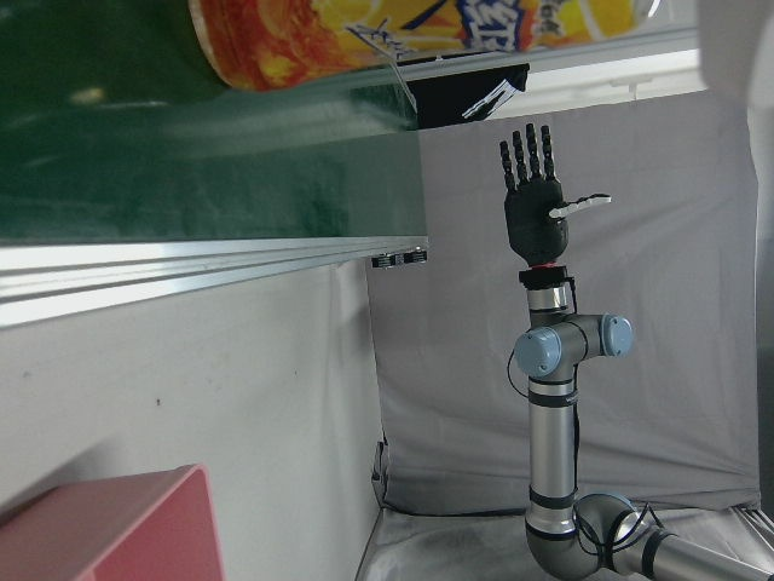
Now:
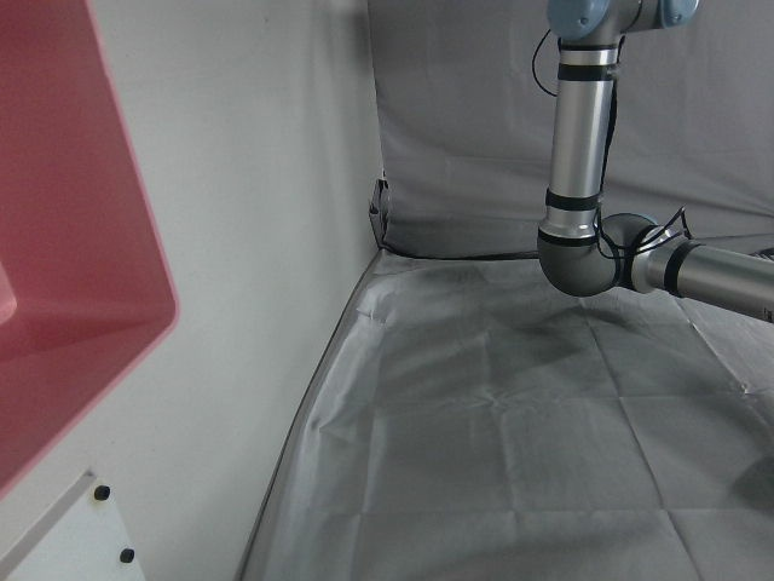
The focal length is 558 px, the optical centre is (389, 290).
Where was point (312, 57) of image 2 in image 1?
[327, 375]
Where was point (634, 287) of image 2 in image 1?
[615, 569]
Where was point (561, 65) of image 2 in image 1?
[530, 391]
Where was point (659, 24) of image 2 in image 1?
[604, 354]
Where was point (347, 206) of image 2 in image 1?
[353, 486]
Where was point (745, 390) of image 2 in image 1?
out of view
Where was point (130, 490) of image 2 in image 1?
out of view
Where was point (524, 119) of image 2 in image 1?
[505, 389]
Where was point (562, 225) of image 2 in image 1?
[546, 521]
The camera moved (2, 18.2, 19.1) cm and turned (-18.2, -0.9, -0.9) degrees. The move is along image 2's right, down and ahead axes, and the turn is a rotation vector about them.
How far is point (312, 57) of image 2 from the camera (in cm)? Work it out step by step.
In image 1: (327, 375)
Lens distortion: small
Corrected for the turn = (327, 375) rotated by (18.2, 0.9, 0.9) degrees = (336, 195)
Shift in y = 195 - 57 = 138 px
Pixels from centre = 195 - 290 = -95 px
Depth = (focal length × move down - pixels from centre × move ahead) / shift = (558 × 18.2 - (-95) × 19.1) / 138 = (10155.6 - (-1814.5)) / 138 = 11970.1 / 138 = 86.7 cm
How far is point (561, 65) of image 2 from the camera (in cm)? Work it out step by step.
In image 1: (530, 391)
Lens distortion: small
Corrected for the turn = (530, 391) rotated by (18.2, 0.9, 0.9) degrees = (538, 214)
Shift in y = 214 - 65 = 149 px
Pixels from centre = 214 - 290 = -76 px
Depth = (focal length × move down - pixels from centre × move ahead) / shift = (558 × 18.2 - (-76) × 19.1) / 149 = (10155.6 - (-1451.6)) / 149 = 11607.2 / 149 = 77.9 cm
